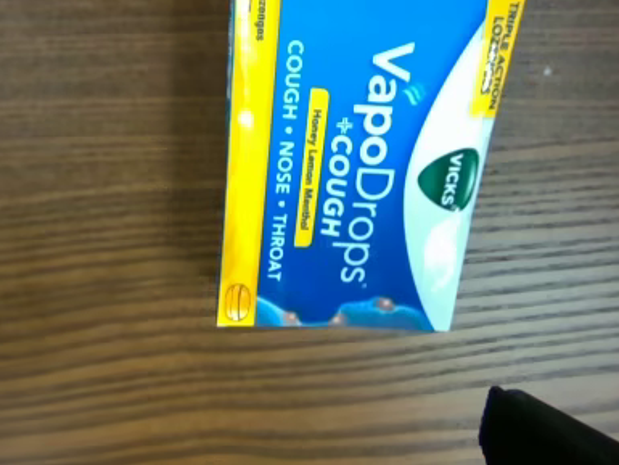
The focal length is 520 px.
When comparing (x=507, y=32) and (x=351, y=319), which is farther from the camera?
(x=351, y=319)

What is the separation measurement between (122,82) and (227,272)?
7.1 centimetres

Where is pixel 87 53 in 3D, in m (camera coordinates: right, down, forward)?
(-0.071, -0.057, 0.158)

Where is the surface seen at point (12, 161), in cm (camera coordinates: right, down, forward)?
(-10.2, -2.4, 16.6)

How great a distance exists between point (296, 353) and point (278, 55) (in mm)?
127

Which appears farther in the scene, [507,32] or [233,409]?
[233,409]

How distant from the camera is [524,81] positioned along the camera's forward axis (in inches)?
7.42

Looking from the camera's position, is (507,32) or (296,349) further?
(296,349)

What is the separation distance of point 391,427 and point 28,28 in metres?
0.215

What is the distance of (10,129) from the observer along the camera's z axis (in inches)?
6.39

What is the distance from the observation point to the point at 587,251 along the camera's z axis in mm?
221

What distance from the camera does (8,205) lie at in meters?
0.172

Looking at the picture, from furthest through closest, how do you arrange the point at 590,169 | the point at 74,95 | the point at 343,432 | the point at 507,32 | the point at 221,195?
1. the point at 343,432
2. the point at 590,169
3. the point at 221,195
4. the point at 74,95
5. the point at 507,32

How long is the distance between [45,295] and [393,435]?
0.532 feet

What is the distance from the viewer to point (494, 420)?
0.323 feet

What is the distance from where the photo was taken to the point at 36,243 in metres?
0.179

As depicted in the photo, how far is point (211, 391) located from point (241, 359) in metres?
0.020

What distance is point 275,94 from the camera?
0.453 feet

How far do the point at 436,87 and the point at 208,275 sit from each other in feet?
0.345

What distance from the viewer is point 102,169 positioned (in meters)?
0.173

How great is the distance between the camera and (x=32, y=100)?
16.0 centimetres

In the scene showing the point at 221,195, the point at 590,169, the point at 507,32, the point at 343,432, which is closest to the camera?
the point at 507,32

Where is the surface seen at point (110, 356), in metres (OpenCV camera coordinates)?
(-0.080, 0.050, 0.202)
